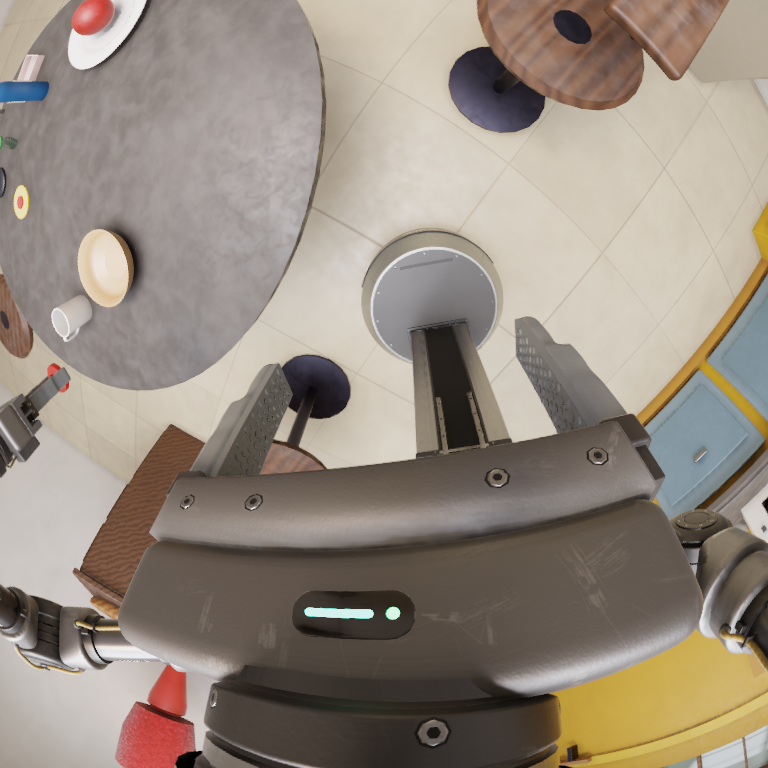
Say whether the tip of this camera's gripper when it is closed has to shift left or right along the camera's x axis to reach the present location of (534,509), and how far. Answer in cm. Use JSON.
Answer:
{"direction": "right", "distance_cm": 2.0}

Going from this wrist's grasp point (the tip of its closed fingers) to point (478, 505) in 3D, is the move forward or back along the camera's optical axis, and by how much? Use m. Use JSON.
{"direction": "back", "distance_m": 0.099}

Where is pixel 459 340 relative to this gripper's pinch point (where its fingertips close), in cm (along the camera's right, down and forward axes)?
(24.7, -13.3, 93.5)

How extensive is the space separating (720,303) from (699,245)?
18.38 inches

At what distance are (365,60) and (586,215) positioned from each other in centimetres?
112.6

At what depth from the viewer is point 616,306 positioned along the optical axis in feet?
4.462

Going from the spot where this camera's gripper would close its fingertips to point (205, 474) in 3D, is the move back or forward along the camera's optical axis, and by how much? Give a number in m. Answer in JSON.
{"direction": "back", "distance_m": 0.058}

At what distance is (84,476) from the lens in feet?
7.137

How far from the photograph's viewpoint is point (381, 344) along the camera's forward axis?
4.285 feet

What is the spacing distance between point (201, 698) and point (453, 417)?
2.954m

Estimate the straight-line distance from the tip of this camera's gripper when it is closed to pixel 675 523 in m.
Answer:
0.399

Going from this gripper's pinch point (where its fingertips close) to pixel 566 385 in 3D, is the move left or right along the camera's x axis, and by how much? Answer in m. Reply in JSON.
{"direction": "right", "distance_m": 0.051}

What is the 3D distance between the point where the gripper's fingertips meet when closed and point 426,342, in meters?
0.990

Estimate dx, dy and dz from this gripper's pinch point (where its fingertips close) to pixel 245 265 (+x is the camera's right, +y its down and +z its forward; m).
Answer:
(-0.269, -0.213, 0.415)

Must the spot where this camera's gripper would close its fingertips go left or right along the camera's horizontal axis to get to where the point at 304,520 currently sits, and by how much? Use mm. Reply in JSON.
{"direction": "left", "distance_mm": 21}

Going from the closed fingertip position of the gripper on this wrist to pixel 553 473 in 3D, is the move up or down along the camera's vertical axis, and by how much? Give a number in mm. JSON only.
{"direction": "down", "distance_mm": 28}

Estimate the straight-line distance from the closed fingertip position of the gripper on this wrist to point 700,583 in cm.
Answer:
36.4

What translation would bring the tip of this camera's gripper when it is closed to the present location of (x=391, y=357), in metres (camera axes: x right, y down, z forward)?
(0.030, -0.115, 1.445)

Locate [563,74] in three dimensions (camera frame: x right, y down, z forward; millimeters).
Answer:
(384, -663, 415)

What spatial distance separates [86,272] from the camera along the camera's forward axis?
0.522 m
